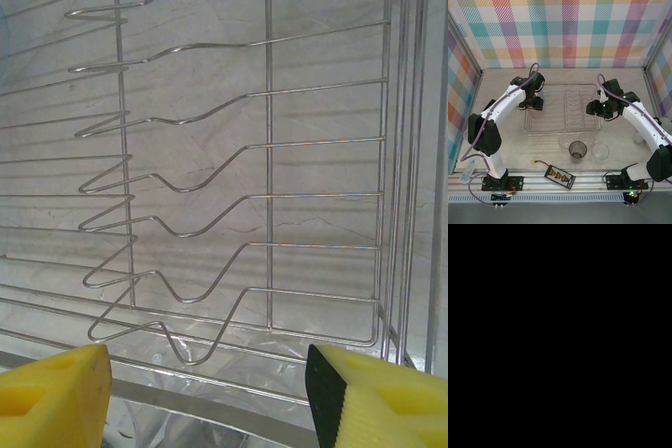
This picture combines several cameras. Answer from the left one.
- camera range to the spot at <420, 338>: 0.231 metres
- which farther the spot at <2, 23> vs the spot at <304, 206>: the spot at <2, 23>
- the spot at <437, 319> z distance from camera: 0.226 metres
